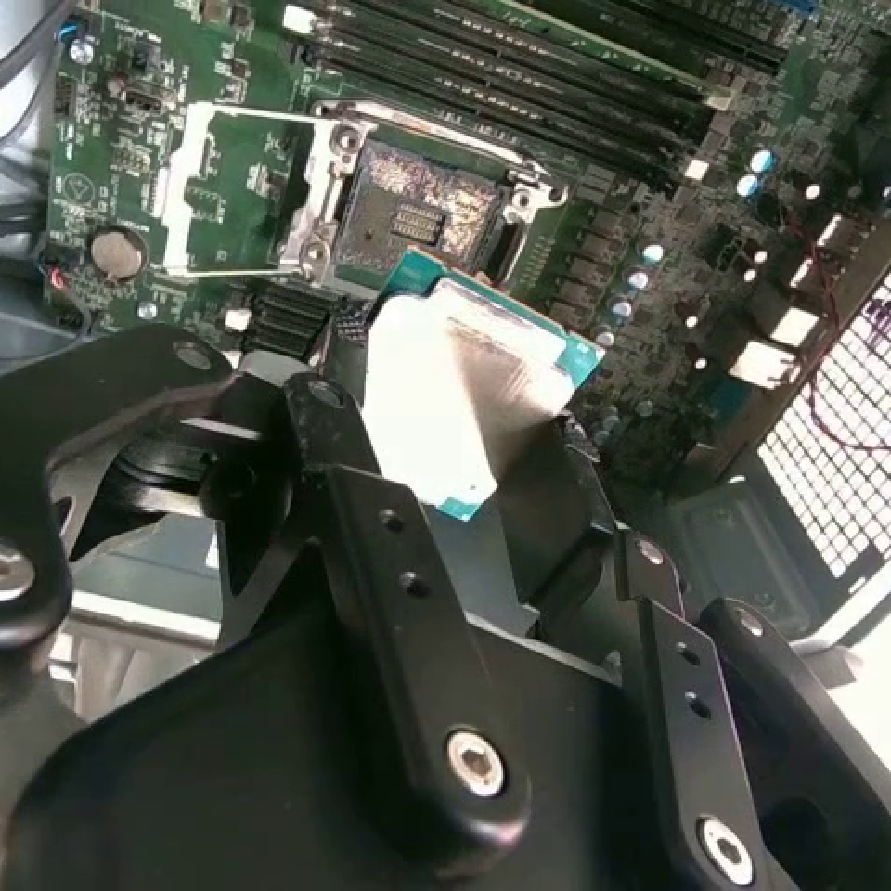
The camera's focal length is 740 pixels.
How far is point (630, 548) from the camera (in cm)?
11.7
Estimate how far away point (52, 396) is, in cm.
8.3
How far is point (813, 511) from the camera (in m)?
0.27
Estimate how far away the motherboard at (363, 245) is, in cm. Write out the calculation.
Actual size ≈ 32.2 cm
Endpoints: (49, 245), (858, 245)
Size in pixels = 858 - 49 = 809 px
Distance = focal length * actual size / size in pixels = 740 * 32.2 / 809 = 29.5 cm
